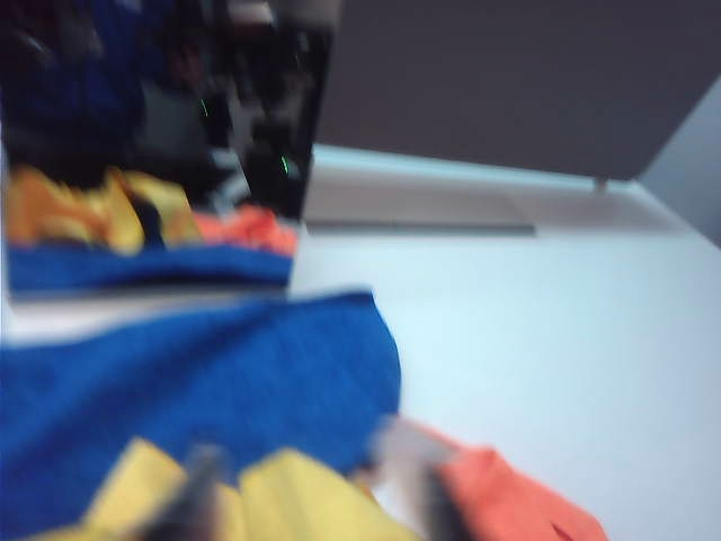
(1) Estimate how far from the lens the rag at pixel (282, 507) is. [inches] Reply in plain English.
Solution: Along the camera's viewing axis, the rag at pixel (282, 507) is 8.8 inches out.
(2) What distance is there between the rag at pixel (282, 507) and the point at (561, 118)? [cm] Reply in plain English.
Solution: The 3D distance between the rag at pixel (282, 507) and the point at (561, 118) comes to 72.8 centimeters.
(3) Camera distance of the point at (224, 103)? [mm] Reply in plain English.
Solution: From the lens, the point at (224, 103) is about 350 millimeters away.
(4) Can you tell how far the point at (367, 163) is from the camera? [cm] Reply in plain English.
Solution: The point at (367, 163) lies at roughly 67.3 centimeters from the camera.
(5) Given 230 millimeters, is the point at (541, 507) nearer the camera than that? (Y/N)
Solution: N.
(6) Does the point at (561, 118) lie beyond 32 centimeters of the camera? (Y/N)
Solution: Y.
